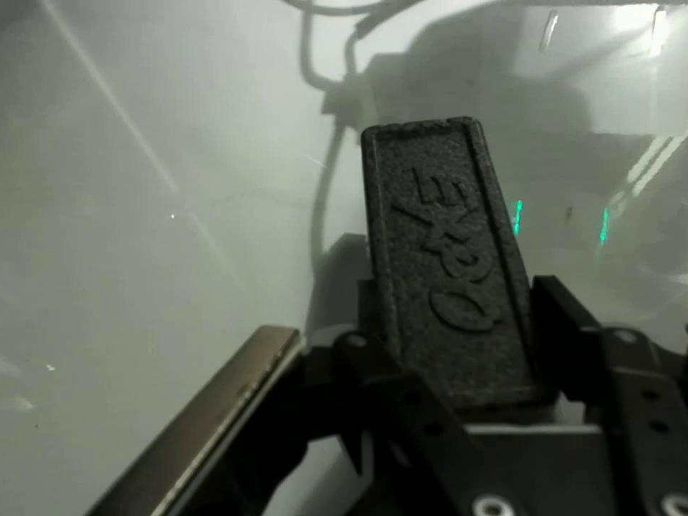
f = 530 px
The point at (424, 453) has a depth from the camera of 8.0 centimetres.
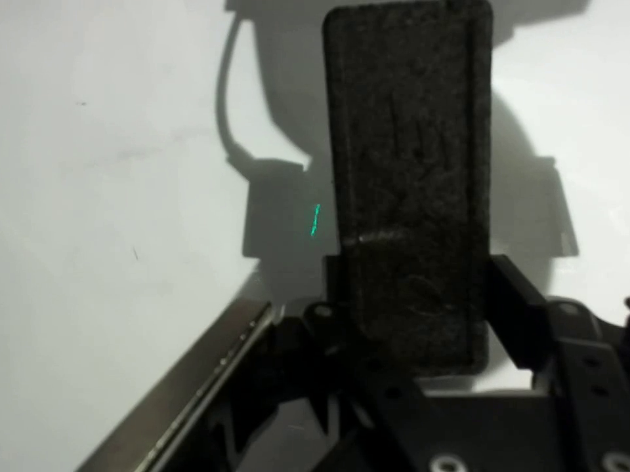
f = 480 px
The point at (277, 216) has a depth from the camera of 23.8 centimetres.
